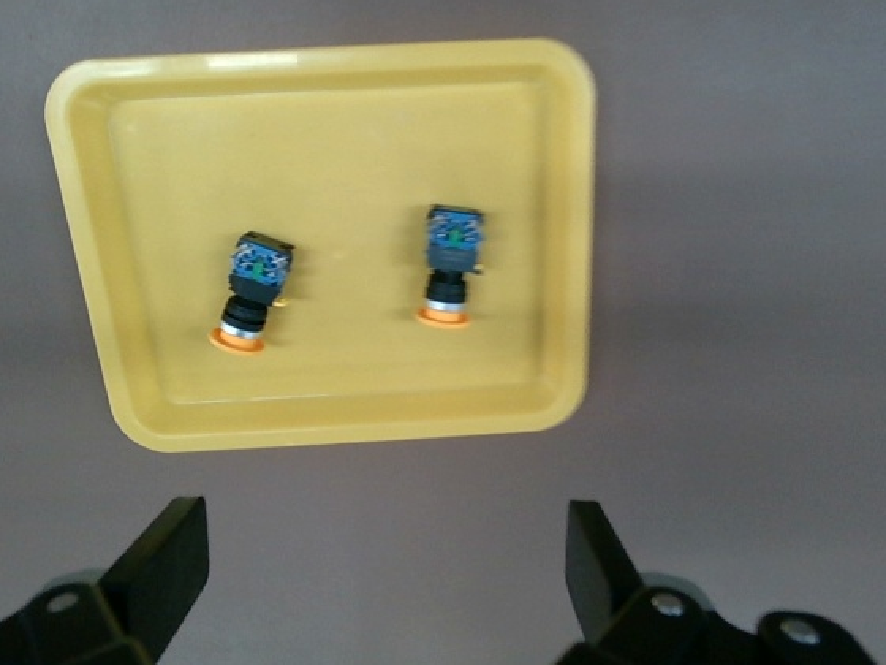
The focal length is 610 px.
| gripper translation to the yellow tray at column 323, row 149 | 2.4 inches to the left, 4.9 inches up, 10.2 inches forward |
